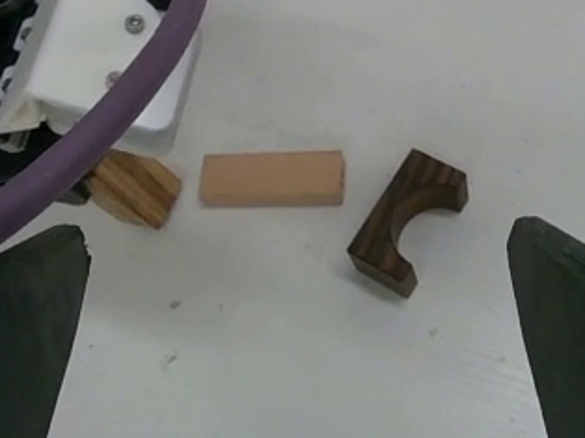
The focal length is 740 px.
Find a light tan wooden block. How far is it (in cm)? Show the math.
Pixel: (267, 177)
Edges: (202, 178), (343, 178)
Span in the image = 343 - 202 = 141 px
True span ≈ 7.4 cm
Depth = focal length × true span / span in the image = 740 × 7.4 / 141 = 38.8 cm
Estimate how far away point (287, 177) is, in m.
0.374
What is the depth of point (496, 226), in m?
0.353
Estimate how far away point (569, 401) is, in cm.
11.5
